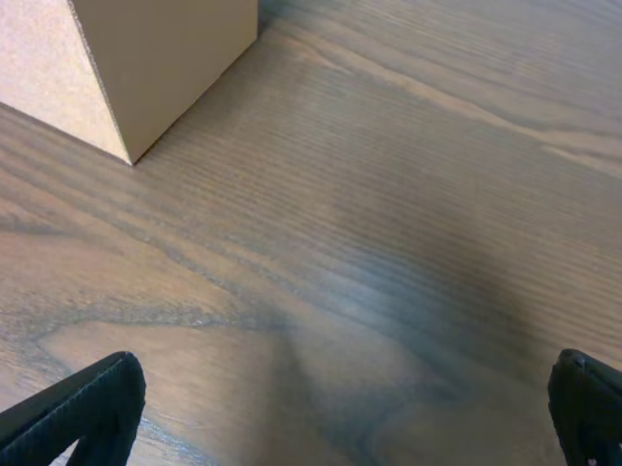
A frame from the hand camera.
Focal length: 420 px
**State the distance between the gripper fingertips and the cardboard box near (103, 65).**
165 millimetres in a straight line.

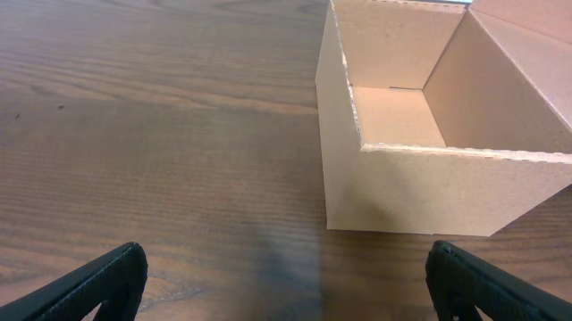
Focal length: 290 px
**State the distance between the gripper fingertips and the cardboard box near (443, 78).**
301 millimetres in a straight line.

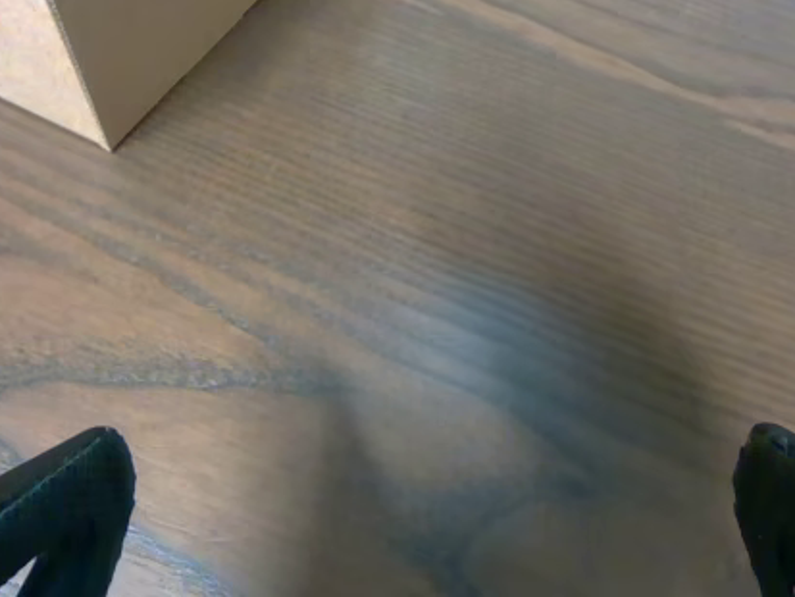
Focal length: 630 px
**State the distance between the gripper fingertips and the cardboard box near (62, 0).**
165 millimetres in a straight line.

